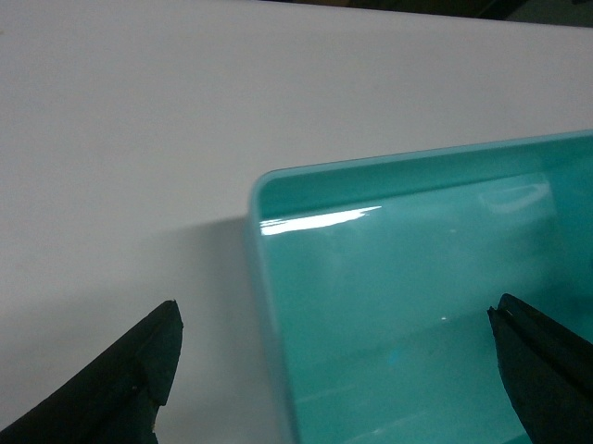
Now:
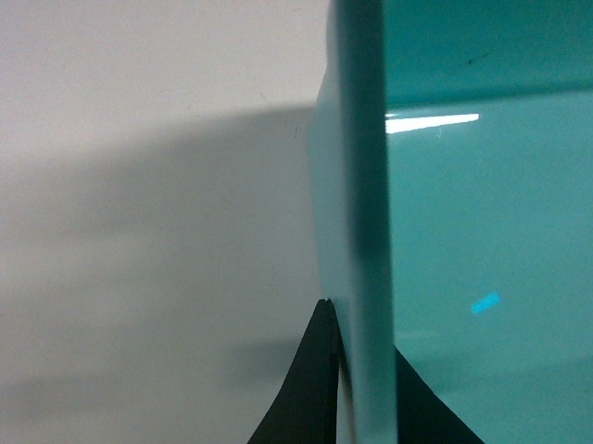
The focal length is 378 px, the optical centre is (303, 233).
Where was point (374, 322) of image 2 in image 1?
on the gripper
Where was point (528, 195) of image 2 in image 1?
[361, 259]
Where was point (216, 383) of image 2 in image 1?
[209, 378]
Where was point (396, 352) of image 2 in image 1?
on the gripper
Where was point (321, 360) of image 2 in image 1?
on the gripper
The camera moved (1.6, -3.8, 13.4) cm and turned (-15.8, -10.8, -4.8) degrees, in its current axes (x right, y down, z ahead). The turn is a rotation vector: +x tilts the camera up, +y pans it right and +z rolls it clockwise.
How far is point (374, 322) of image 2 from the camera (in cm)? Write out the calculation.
Match in image 1: it moves with the camera, so can't triangulate
Estimated depth ≈ 6.8 cm
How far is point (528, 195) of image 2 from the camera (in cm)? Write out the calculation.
Match in image 1: (361, 259)
Lens distortion: small
Corrected for the turn = (361, 259) rotated by (15.8, 10.8, 4.8) degrees = (441, 160)
Shift in x = 441 − 528 = -87 px
Pixels from centre = 441 − 303 = 138 px
Depth = (focal length × move right − pixels from centre × move ahead) ÷ shift = (378 × 1.6 − 138 × 13.4) ÷ (-87) = (604.8 − 1849.2) ÷ (-87) = -1244.4 ÷ (-87) = 14.3 cm
